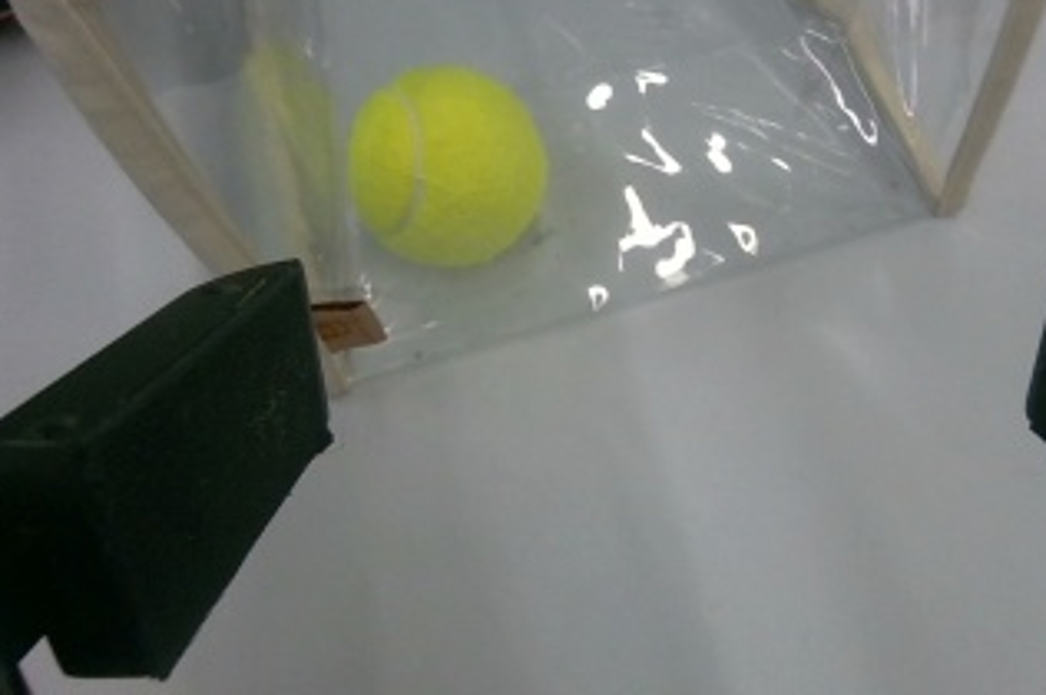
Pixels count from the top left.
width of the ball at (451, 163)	6.4cm.
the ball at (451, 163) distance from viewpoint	22.1cm.
